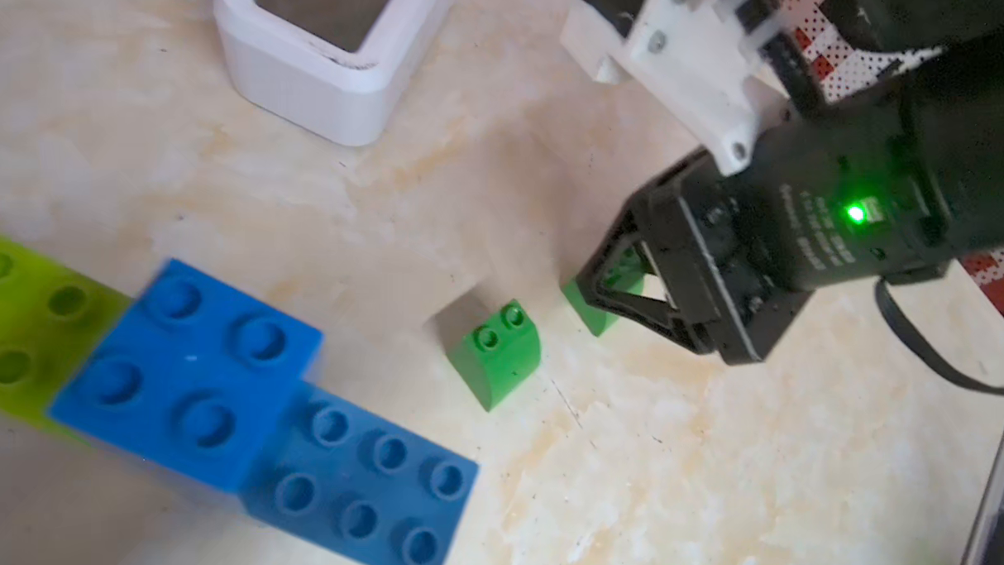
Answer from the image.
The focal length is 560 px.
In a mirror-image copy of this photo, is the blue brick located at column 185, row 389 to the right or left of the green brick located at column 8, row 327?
Left.
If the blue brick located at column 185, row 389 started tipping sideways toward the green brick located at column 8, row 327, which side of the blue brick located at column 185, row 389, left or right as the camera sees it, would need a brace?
Left.
